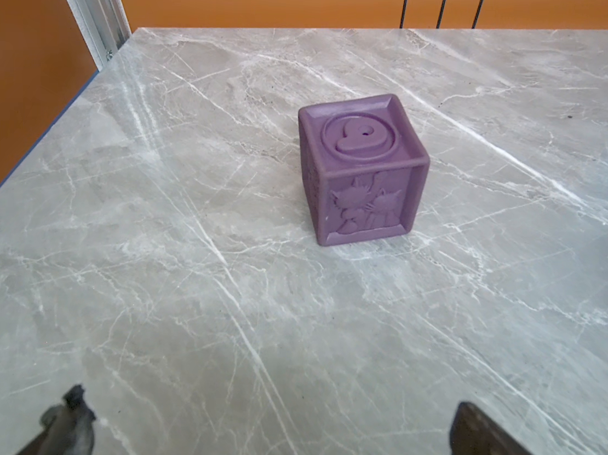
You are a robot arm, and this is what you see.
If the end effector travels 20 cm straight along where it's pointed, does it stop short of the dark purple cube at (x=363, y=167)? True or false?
False
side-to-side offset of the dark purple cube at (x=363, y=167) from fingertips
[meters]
About 0.042 m to the right, I think.
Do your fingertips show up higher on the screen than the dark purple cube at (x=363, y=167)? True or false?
False.
